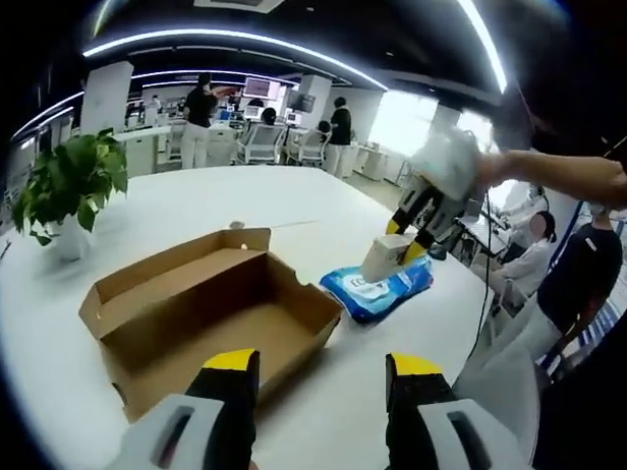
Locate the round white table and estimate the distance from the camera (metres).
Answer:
(324,208), 0.775 metres

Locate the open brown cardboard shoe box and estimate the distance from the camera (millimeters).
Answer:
(217, 310), 297 millimeters

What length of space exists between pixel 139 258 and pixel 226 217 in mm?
275

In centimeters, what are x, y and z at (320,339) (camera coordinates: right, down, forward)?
(0.8, 13.3, 25.2)

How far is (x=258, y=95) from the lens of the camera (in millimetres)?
2621

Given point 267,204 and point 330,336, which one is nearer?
point 330,336

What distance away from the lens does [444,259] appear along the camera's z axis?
0.666m

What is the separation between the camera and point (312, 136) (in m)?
2.898

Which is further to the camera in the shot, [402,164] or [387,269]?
[402,164]

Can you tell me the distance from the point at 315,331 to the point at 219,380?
26.5 centimetres

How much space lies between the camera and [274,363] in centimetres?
26.0

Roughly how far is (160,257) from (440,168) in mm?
456

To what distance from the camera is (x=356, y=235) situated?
2.141 feet

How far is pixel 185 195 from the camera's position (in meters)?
0.636

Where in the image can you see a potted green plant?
(64, 188)

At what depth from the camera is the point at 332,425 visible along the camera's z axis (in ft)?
0.640

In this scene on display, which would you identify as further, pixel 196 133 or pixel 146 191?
pixel 196 133

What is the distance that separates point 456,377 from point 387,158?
191.89 inches

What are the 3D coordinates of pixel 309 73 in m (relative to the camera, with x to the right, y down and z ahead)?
(-0.155, -4.353, 4.555)

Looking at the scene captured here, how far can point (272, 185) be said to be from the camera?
859 mm
